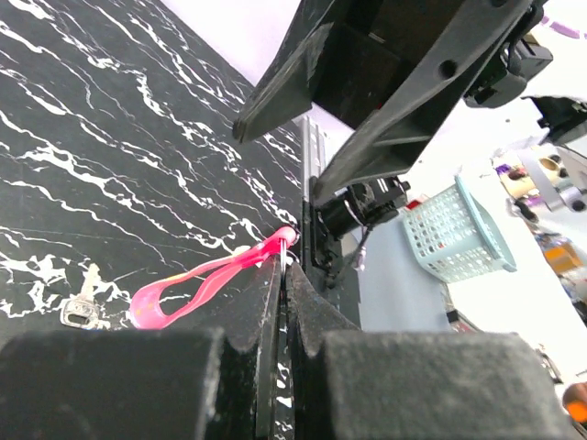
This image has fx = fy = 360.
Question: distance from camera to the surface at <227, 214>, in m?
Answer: Looks like 0.436 m.

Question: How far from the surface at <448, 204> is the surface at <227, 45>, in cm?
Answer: I'd say 58.4 cm.

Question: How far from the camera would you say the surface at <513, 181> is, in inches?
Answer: Around 108.1 in.

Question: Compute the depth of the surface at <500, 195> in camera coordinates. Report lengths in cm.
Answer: Looks like 260.5 cm.

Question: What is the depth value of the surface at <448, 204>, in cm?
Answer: About 82.7 cm.

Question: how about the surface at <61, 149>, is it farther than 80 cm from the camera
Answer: no

